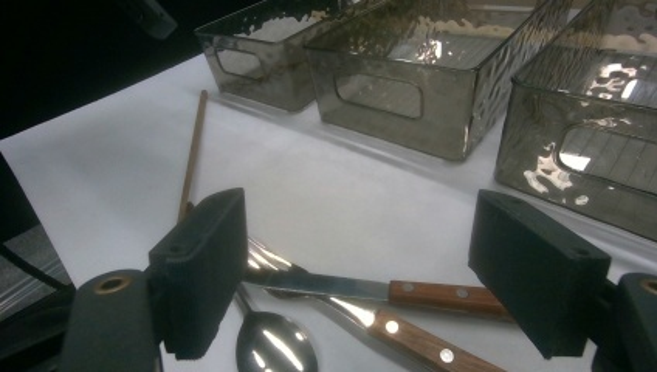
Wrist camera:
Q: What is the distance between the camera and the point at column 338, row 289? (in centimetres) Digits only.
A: 19
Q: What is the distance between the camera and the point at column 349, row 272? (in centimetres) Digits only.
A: 21
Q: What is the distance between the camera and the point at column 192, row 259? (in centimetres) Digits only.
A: 6
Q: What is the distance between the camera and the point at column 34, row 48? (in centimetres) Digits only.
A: 79
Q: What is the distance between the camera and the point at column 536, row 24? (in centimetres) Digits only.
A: 27
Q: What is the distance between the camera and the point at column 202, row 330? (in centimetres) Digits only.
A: 7
